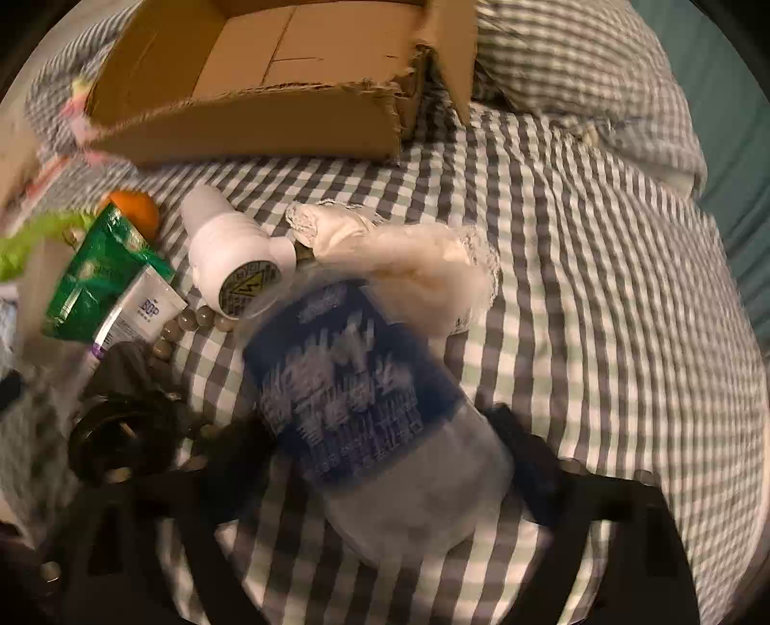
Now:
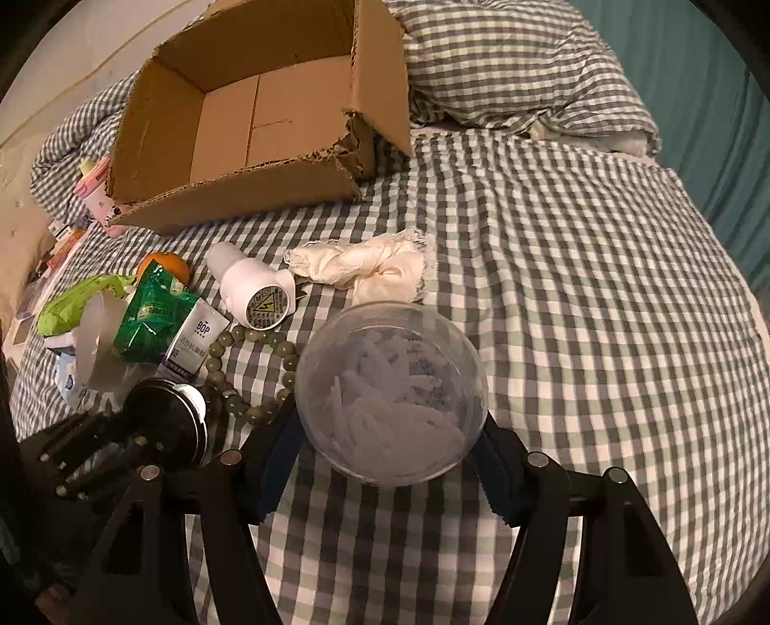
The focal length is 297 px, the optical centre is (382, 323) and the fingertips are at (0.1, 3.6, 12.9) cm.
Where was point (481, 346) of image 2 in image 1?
[535, 394]
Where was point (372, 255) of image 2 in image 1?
[410, 244]
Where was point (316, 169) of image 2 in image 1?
[357, 106]
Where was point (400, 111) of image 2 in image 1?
[467, 68]
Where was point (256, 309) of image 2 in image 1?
[235, 291]
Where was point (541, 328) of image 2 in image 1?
[598, 379]
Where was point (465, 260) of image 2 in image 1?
[519, 272]
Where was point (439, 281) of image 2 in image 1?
[489, 292]
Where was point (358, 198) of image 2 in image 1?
[392, 161]
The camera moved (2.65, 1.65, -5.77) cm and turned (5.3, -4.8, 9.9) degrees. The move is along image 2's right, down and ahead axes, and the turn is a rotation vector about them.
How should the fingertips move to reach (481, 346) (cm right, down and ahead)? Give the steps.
Match in image 1: (535, 394)
Lens distortion: too large to triangulate
Depth ≈ 17.0 cm
Right of the camera ≈ 5.9 cm
Down from the camera ≈ 1.4 cm
Offset = (right, down, depth) - fingertips = (5.9, 1.4, 17.0) - (0.1, 3.6, 12.9) = (5.8, -2.2, 4.1) cm
Would closing now pinch that exact spot? no
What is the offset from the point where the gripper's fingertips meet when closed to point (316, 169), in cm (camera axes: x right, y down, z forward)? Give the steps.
Match in image 1: (357, 106)
Lens distortion: significant, but it mostly cancels in the depth
Corrected for the turn = (357, 106) rotated by (-5.3, 4.8, -9.9) degrees = (350, 152)
Shift in x = 350 - 316 = 34 px
Pixels from centre = 350 - 382 = -32 px
Depth = (focal length * move right - pixels from centre * move ahead) / shift = (297 * 2.65 - (-32) * (-5.77)) / 34 = (787.05 - 184.64) / 34 = 602.41 / 34 = 17.7 cm
Right of the camera ≈ -4.4 cm
Down from the camera ≈ -10.4 cm
Offset = (right, down, depth) - fingertips = (-4.4, -10.4, 17.7) - (0.1, 3.6, 12.9) = (-4.5, -14.0, 4.8) cm
Would closing now pinch that exact spot? no
